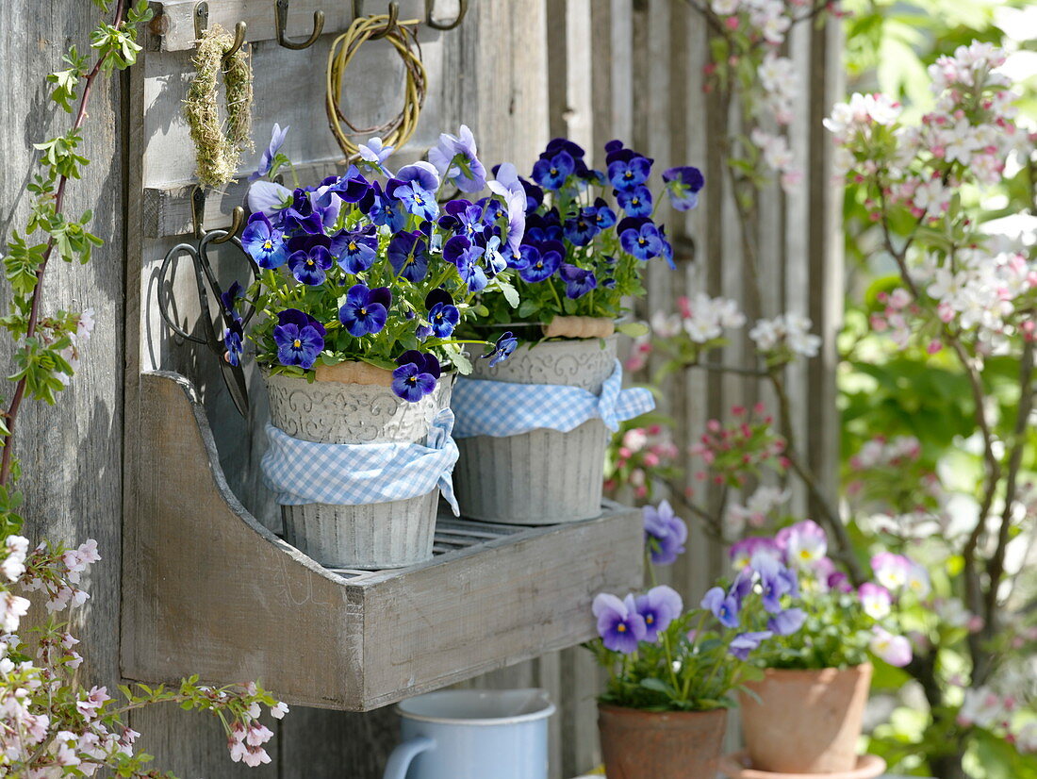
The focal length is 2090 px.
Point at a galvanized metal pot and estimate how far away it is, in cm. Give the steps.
Pixel: (359, 426)
Endpoints: (338, 383), (380, 568)
Span in the image = √((380 - 338)² + (568 - 383)²) = 190 px
Real span ≈ 13.4 cm
Distance from the camera = focal length · real span / span in the image = 2090 · 13.4 / 190 = 147.4 cm
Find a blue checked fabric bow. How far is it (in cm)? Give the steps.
Pixel: (541, 406)
Endpoints: (454, 409), (653, 399)
Span in the image = √((653 - 454)² + (409 - 399)²) = 199 px
Real span ≈ 15.5 cm
Distance from the camera = focal length · real span / span in the image = 2090 · 15.5 / 199 = 162.8 cm
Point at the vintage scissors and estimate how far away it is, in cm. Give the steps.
Pixel: (206, 320)
Endpoints: (192, 245), (241, 415)
Span in the image = √((241 - 192)² + (415 - 245)²) = 177 px
Real span ≈ 12.9 cm
Distance from the camera = focal length · real span / span in the image = 2090 · 12.9 / 177 = 152.3 cm
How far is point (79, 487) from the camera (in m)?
1.492
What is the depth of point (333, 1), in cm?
162.7
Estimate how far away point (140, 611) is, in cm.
152.1
